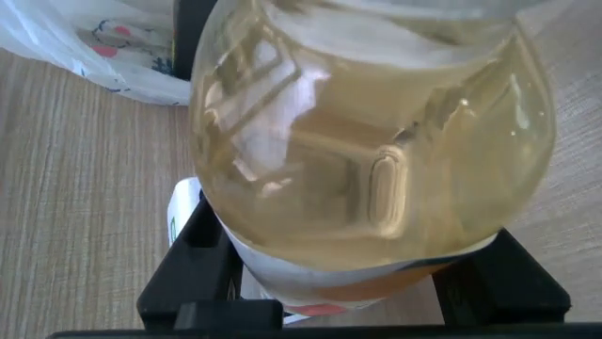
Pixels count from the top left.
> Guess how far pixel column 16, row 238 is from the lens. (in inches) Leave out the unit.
7.3
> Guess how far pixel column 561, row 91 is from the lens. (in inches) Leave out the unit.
11.6
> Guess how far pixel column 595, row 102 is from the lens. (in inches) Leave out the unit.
10.8
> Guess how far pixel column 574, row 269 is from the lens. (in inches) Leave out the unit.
11.5
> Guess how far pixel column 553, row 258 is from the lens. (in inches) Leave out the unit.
12.1
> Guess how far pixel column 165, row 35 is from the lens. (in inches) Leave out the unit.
12.0
